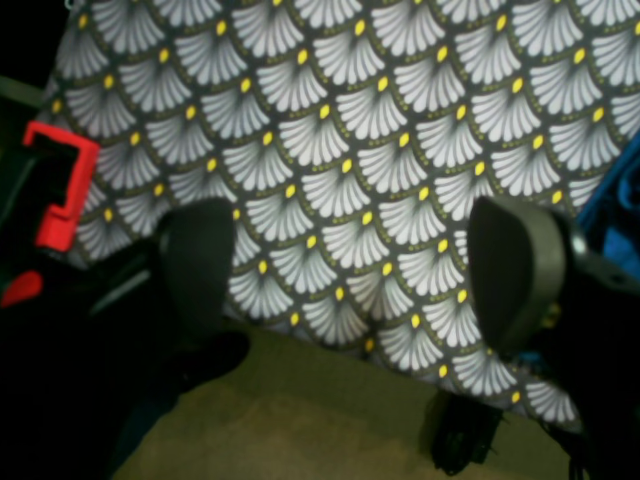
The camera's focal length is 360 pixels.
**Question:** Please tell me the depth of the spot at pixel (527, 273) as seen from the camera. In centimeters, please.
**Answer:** About 6.6 cm.

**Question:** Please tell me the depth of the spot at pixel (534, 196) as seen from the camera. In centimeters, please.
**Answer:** About 16.0 cm.

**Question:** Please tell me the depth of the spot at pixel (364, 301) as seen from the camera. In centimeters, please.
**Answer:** About 17.5 cm.

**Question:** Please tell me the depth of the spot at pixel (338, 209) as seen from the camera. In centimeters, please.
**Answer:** About 17.1 cm.

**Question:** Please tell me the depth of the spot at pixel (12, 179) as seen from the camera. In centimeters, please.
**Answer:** About 15.6 cm.

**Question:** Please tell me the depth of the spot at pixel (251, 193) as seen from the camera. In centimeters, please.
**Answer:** About 17.5 cm.

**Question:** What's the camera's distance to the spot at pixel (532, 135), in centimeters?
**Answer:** Around 15.7 cm.

